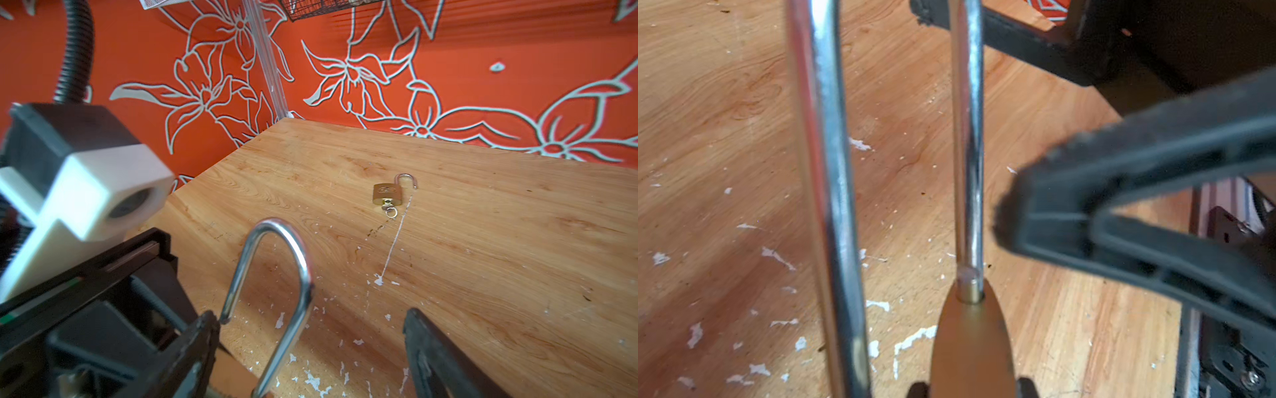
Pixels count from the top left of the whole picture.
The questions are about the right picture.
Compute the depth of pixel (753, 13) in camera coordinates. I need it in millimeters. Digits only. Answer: 352
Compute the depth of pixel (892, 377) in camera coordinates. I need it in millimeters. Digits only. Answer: 244
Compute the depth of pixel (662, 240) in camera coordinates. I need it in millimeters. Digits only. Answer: 235
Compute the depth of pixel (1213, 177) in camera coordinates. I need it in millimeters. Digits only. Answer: 60
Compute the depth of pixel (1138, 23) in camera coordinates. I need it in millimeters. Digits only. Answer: 142
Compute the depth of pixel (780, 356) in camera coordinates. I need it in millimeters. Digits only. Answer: 228
